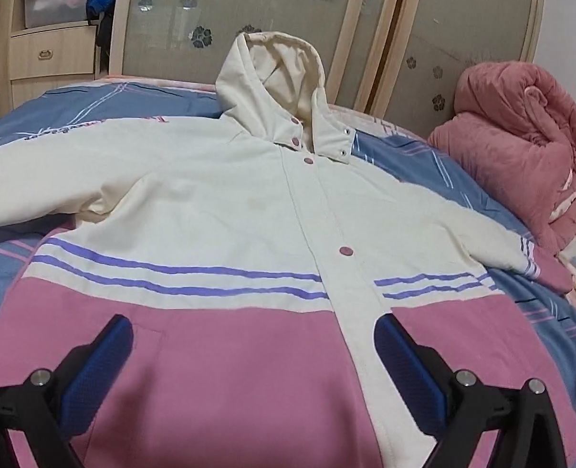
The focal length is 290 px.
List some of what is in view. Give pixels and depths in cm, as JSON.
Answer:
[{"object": "wardrobe", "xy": [299, 0], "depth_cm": 76.5}, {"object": "jacket", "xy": [233, 224], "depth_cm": 28.4}, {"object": "hood", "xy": [276, 87], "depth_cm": 55.5}]

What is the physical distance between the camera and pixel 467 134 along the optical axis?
32.37 inches

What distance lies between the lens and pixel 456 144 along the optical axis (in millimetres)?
856

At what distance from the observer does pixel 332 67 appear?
0.934 metres

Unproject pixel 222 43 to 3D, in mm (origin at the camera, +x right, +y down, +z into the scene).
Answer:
(-203, -644, 821)

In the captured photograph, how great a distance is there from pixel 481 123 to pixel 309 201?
84.1 centimetres

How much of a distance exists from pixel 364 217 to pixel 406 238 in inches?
2.41

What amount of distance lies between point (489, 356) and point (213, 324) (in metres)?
0.261

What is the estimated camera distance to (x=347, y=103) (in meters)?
1.068

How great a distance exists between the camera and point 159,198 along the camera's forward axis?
0.260 metres

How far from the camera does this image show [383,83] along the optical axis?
3.311 ft

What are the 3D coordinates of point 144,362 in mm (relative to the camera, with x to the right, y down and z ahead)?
(-82, 76, 145)

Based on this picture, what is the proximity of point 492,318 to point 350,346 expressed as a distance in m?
0.198

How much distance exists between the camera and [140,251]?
0.218 m

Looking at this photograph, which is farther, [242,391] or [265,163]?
[265,163]

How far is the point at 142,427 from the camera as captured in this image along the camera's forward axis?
11.3 cm

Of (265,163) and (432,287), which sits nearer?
(432,287)
